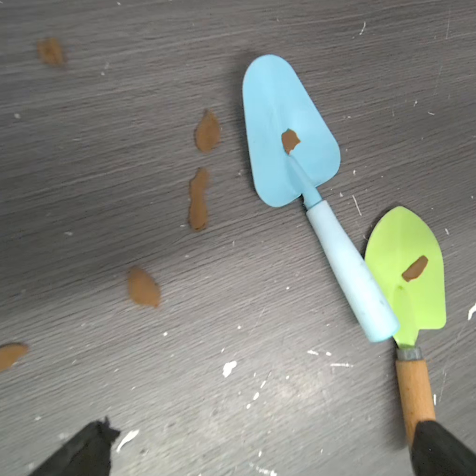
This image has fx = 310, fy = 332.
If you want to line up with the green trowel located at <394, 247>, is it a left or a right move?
right
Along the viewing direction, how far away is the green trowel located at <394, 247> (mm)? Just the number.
252
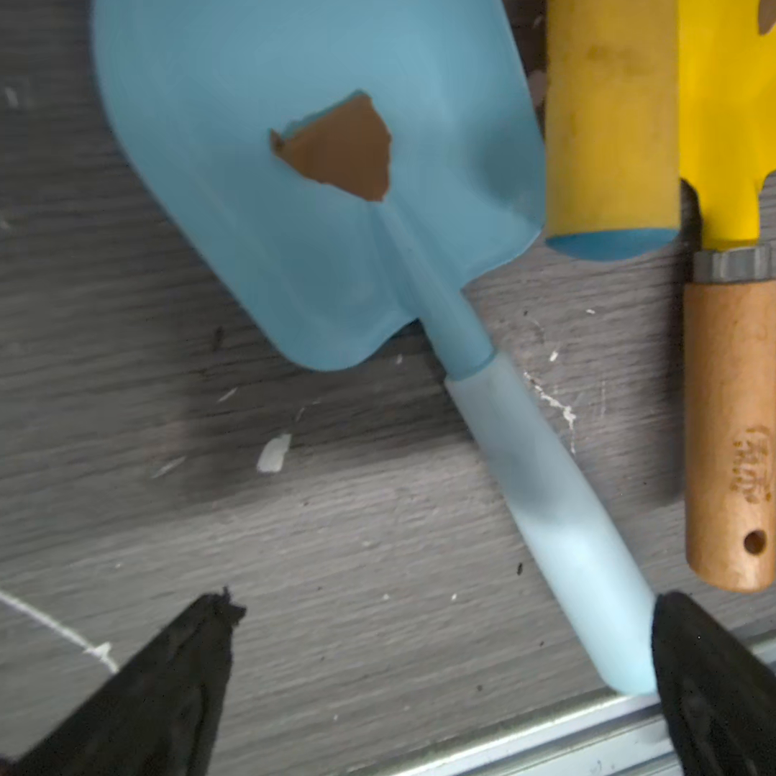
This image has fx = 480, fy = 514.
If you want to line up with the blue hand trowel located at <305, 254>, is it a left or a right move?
left
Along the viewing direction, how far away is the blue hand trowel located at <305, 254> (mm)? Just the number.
104
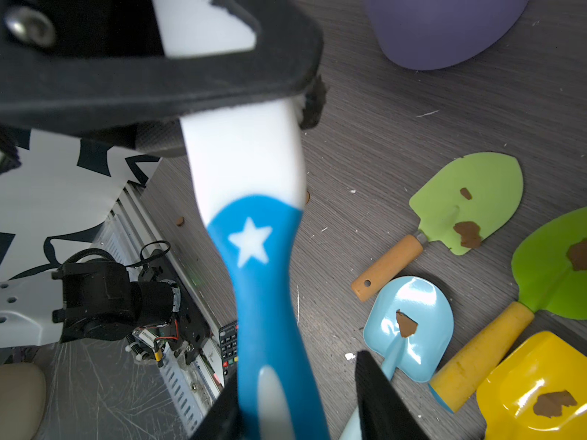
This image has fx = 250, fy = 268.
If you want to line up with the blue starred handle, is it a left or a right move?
left
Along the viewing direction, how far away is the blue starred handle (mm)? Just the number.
68
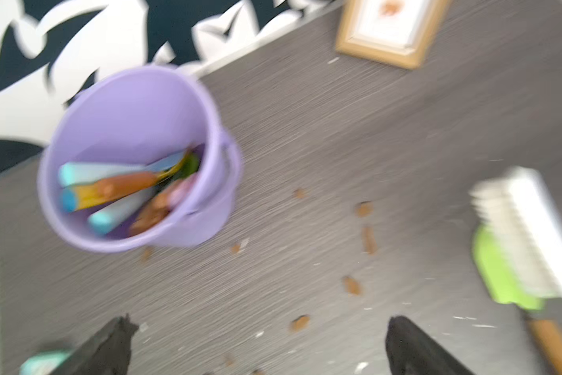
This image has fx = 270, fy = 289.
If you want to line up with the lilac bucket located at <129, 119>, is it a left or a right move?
left
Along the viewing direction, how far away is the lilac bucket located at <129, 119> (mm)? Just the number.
369
